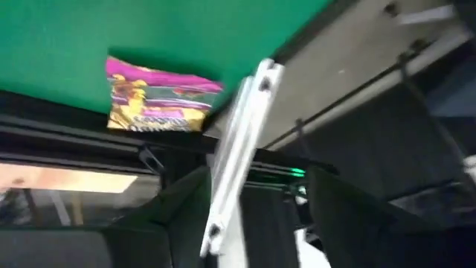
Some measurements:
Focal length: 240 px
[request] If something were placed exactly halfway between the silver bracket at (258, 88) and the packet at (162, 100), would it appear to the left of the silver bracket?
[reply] Yes
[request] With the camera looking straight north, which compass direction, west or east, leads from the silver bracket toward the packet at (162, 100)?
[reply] West
